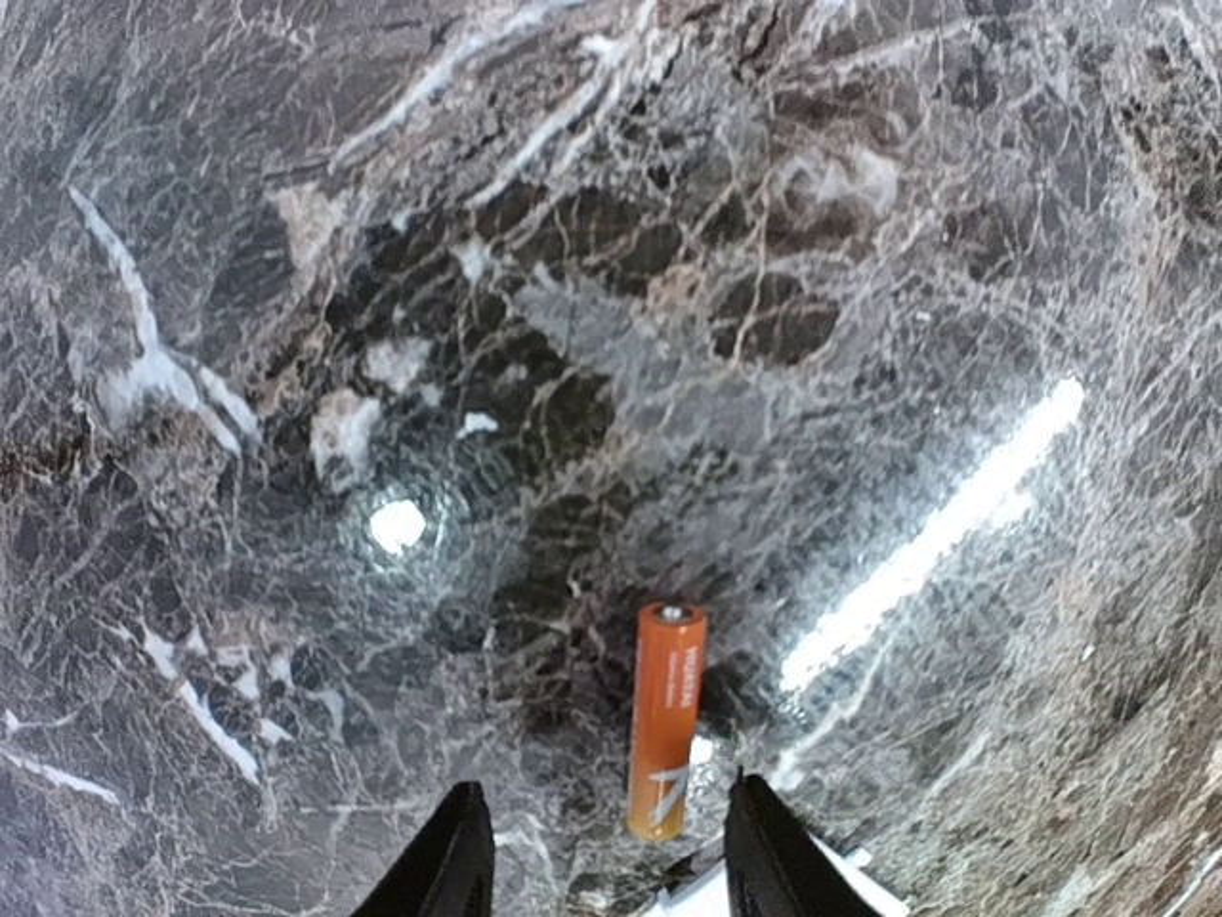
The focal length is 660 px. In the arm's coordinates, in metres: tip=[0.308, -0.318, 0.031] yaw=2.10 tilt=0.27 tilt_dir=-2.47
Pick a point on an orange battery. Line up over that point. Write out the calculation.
Orange battery: pixel (667, 719)
Spot straight below the gripper: (613, 752)
Gap right in the picture ~ 0.009 m
Gap up in the picture ~ 0.012 m
Picture right, in the arm's axes = (cos(yaw), sin(yaw)) = (cos(2.10), sin(2.10)) = (-0.505, 0.863)
Picture up, in the arm's axes = (-sin(yaw), cos(yaw)) = (-0.863, -0.505)
Move = gap right * picture right + gap up * picture up = 0.009 * (-0.505, 0.863) + 0.012 * (-0.863, -0.505) = (-0.015, 0.002) m
New position = tip + move = (0.308, -0.318) + (-0.015, 0.002) = (0.293, -0.316) m
Distance to move = sqrt((-0.015)**2 + 0.002**2) = 0.015 m
Lined up before moving (within 0.02 m)? 0.015 < 0.02, so yes
